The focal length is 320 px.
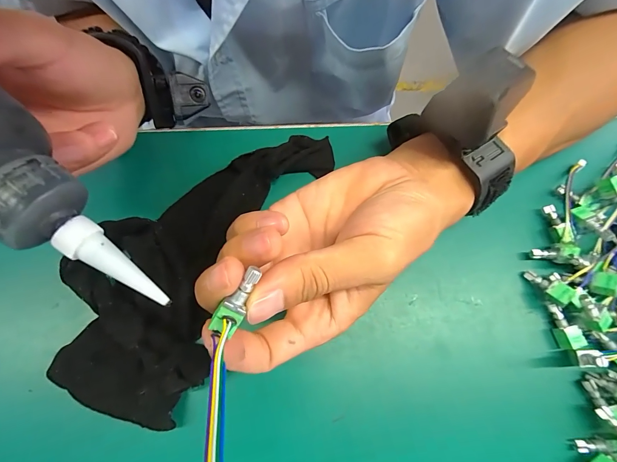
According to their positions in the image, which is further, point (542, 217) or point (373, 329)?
point (542, 217)

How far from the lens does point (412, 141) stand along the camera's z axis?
20.6 cm

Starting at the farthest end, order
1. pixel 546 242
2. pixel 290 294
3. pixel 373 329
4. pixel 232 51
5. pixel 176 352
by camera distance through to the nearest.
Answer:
pixel 232 51 → pixel 546 242 → pixel 373 329 → pixel 176 352 → pixel 290 294

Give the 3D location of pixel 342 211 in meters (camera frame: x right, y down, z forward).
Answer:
(0.019, -0.011, 0.184)

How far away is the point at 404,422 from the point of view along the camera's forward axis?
194 millimetres

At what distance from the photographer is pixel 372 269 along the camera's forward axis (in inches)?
5.62

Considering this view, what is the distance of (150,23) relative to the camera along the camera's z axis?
233mm

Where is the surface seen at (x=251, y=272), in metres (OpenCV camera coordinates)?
(-0.022, 0.016, 0.125)

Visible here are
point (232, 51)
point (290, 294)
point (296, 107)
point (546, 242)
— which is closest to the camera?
point (290, 294)

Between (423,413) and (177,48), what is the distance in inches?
12.05

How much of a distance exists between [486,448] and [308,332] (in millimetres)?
129

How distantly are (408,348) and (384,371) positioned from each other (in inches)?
0.85

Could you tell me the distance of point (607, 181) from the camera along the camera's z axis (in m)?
0.23

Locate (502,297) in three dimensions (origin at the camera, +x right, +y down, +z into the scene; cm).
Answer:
(13.4, 4.6, 22.6)

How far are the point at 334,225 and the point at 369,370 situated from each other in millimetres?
95

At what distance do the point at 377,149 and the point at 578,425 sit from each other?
22.0 cm

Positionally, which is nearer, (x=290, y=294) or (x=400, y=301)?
(x=290, y=294)

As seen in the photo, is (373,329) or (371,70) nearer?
(373,329)

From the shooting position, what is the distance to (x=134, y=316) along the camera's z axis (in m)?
0.18

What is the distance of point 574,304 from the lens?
0.21 metres

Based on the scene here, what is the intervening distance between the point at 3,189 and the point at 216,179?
13.8 cm

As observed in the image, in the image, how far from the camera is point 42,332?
50.3 centimetres

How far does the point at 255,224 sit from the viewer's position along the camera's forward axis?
0.471 feet
